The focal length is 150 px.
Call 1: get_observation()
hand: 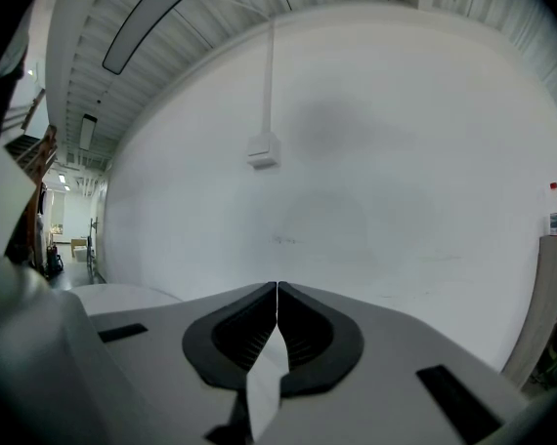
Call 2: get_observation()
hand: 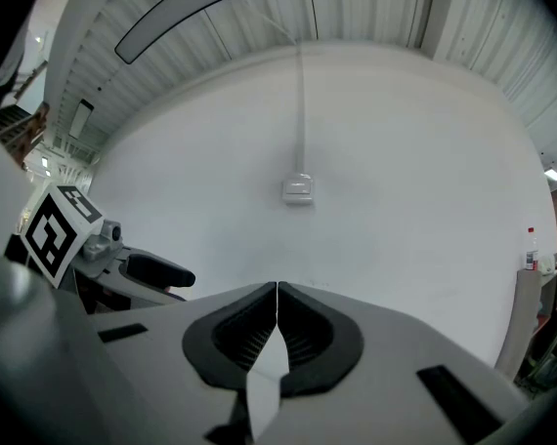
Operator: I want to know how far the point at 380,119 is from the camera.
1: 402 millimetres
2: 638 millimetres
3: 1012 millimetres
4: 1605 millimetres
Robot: 1
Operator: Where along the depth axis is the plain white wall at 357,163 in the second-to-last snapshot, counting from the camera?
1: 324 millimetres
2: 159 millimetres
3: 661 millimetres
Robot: 1
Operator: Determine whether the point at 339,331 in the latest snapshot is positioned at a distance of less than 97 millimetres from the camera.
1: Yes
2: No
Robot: 1
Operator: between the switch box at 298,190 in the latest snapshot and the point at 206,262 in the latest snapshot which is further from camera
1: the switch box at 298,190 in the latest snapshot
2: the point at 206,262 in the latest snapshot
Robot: 2
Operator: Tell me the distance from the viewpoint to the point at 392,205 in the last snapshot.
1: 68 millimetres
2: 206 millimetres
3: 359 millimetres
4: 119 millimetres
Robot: 3
